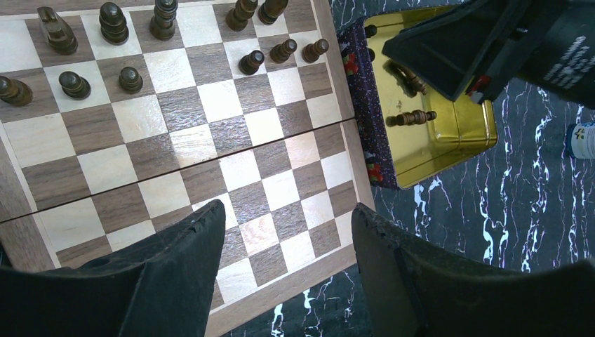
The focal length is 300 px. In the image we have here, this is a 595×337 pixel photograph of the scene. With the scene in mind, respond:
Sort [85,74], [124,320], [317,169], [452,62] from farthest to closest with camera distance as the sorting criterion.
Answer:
[317,169], [452,62], [85,74], [124,320]

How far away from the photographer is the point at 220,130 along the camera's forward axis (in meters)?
0.245

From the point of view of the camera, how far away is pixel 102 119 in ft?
0.687

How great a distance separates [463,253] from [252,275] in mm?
324

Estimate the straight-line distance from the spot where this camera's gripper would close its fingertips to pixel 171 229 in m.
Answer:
0.061

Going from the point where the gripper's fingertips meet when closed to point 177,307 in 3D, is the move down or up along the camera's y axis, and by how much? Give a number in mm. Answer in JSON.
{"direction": "down", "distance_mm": 21}

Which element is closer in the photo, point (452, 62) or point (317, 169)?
point (452, 62)

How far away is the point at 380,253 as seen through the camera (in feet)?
0.323

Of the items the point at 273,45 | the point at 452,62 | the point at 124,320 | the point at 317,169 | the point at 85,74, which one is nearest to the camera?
the point at 124,320

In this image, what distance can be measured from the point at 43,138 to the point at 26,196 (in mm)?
38

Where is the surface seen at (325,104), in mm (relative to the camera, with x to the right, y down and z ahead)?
(32, -63, 287)

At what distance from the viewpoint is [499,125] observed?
1.485 ft

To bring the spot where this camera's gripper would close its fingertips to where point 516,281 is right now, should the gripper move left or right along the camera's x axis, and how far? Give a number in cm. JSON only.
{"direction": "right", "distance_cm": 3.4}

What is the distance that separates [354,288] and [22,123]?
13.03 inches

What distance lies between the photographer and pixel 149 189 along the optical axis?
22.4 centimetres

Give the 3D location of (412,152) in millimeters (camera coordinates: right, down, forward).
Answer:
(146, -23, 368)

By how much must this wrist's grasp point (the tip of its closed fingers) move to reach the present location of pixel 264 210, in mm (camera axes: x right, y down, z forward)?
(-22, 17, 116)

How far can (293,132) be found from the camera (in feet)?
0.899

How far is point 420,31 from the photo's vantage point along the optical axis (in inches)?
9.32

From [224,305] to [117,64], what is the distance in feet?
0.667

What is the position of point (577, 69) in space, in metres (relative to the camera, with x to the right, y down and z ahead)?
(0.177, -0.063, 0.186)

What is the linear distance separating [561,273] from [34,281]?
0.229 ft

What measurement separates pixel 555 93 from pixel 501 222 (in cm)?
32.4

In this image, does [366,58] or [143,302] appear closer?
[143,302]

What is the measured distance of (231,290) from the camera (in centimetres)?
25.6

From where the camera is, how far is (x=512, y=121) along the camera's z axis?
0.467m

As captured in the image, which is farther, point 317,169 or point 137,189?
point 317,169
